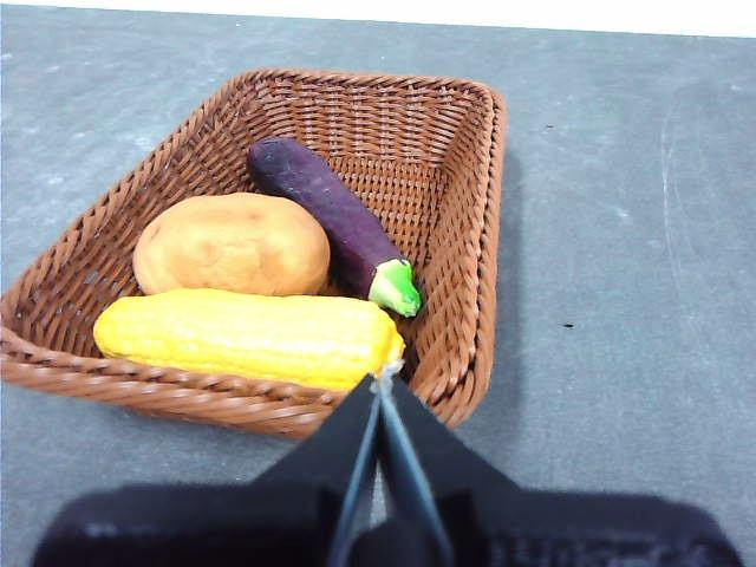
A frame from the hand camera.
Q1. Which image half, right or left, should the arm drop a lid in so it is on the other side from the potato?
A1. right

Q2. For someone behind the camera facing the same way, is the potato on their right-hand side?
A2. no

